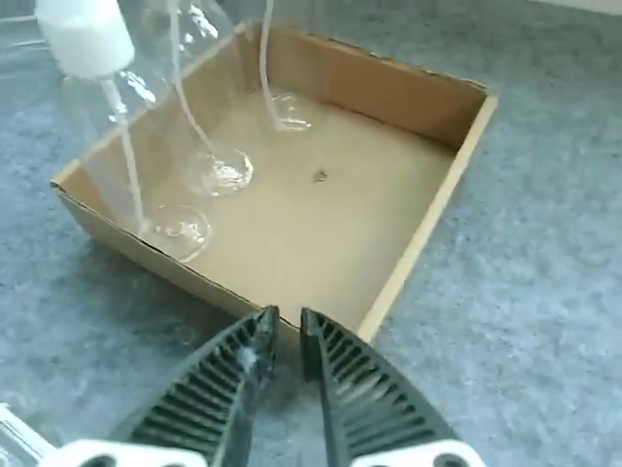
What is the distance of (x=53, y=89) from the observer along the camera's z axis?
284 mm

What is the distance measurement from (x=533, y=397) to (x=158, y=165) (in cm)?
21.0

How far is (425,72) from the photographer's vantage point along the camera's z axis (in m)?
0.234

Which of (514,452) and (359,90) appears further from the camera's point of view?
(359,90)

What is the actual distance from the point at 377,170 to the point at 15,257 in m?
0.189

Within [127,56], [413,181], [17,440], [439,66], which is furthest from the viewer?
[439,66]

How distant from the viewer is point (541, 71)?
300mm

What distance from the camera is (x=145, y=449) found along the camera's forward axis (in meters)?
0.072

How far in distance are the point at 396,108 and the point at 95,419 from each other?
0.702 ft

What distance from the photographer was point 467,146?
0.196 meters

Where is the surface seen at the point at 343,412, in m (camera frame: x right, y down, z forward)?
(0.004, 0.035, 0.087)

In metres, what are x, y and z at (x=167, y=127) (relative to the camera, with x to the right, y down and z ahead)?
(-0.082, -0.056, 0.232)

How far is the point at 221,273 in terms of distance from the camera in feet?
0.679

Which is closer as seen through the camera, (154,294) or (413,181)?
(154,294)

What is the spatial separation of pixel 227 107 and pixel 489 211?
0.164 meters

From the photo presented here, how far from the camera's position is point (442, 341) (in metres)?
0.191

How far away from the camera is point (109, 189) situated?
20.8 centimetres

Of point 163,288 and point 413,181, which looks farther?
point 413,181

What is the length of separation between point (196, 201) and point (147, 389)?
0.096m

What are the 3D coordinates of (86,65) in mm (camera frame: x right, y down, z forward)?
(-69, -49, 128)

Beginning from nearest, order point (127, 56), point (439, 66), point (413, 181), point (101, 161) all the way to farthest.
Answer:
point (127, 56) → point (101, 161) → point (413, 181) → point (439, 66)

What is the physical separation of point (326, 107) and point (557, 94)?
0.151 meters

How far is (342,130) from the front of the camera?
26.4 cm
